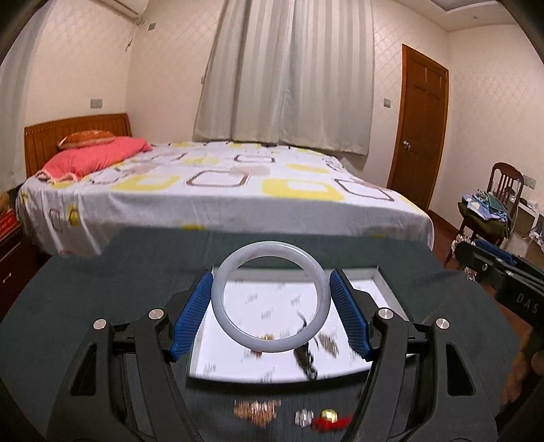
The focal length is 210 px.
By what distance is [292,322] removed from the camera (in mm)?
295

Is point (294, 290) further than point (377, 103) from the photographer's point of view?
No

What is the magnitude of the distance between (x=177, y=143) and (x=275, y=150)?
93.4 cm

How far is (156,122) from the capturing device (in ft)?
5.64

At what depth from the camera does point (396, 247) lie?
21.91 inches

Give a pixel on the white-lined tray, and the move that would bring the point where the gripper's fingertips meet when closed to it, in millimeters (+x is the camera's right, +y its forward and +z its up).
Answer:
(380, 285), offset (215, 230, -94)

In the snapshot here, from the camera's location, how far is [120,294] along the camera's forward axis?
0.29m

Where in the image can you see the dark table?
(84, 305)

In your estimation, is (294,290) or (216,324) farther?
(294,290)

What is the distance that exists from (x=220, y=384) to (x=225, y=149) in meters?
1.48

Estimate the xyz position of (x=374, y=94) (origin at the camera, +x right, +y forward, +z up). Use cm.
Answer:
(102.9, 165.7, 126.7)

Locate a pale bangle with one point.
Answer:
(270, 301)

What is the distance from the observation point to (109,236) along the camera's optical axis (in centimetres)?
56.6

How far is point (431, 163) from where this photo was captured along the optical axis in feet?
6.48

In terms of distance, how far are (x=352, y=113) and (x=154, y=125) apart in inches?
76.93

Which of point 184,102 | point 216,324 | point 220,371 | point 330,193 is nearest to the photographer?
point 220,371

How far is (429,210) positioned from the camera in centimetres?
228.4

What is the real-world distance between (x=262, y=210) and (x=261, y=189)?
0.10 m

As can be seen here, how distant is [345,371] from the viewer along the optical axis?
0.21 meters

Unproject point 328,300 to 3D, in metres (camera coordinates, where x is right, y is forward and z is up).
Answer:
(0.032, 0.109, -0.046)
